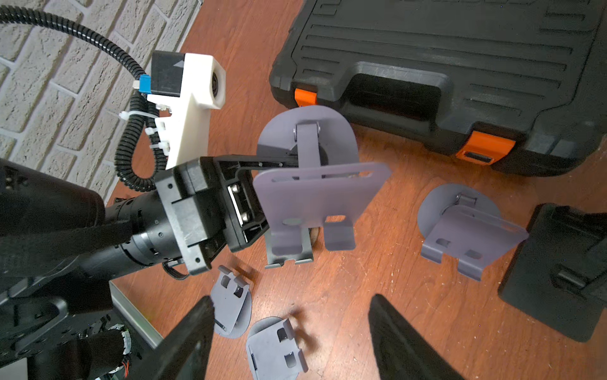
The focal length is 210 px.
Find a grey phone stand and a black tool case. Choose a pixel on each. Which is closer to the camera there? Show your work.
Grey phone stand: at (298, 132), depth ≈ 16.4 cm
Black tool case: at (431, 72), depth ≈ 24.1 cm
Comparison: 16.4 < 24.1
Answer: grey phone stand
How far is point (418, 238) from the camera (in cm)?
27.8
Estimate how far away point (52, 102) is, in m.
0.440
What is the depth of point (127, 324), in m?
0.404
